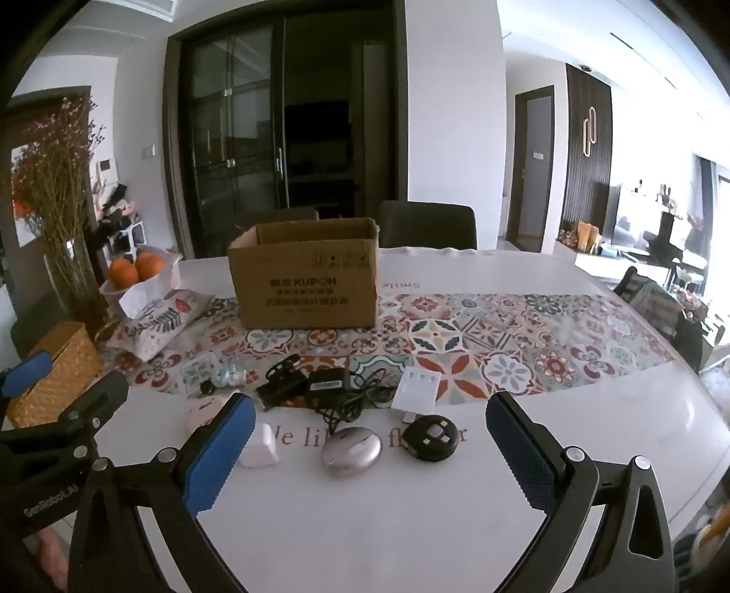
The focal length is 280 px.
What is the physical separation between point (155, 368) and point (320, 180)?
5.203 feet

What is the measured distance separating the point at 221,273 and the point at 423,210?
2.309 feet

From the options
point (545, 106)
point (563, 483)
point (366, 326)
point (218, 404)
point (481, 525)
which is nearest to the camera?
point (563, 483)

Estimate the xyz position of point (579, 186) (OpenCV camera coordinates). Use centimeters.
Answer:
(210.9, -128.5, 202.3)

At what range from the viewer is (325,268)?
15.82 inches

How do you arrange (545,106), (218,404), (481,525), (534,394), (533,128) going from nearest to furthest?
1. (481,525)
2. (218,404)
3. (534,394)
4. (545,106)
5. (533,128)

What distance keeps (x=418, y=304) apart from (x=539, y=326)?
0.782ft

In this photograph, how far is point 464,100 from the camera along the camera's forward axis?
1188mm

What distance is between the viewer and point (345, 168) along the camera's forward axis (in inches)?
63.68

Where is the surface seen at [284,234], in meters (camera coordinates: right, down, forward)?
(-0.161, -0.152, 0.508)

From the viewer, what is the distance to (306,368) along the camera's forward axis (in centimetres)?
38.4

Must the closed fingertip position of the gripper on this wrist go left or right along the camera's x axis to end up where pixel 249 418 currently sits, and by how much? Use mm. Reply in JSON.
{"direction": "left", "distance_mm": 48}

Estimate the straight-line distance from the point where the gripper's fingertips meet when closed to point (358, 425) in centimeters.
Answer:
19.5

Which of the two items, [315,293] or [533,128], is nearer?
[315,293]

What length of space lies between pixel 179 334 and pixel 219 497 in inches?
13.83

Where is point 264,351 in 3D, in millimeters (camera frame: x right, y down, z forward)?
(-164, 58, 416)

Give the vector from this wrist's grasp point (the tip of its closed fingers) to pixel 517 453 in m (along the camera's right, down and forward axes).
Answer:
(0.049, 0.010, -0.052)

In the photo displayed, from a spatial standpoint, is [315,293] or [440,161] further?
[440,161]

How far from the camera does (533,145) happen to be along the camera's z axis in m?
2.801

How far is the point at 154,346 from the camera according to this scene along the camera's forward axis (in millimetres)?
376

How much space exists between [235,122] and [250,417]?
1915mm

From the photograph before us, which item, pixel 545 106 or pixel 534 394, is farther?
pixel 545 106

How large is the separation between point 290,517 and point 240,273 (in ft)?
1.111

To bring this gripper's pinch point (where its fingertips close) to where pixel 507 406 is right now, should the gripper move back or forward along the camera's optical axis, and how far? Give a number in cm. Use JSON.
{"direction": "back", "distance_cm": 4.0}

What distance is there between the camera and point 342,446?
0.248 meters

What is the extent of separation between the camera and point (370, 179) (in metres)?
1.661

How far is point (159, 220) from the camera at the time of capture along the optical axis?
1.495 metres
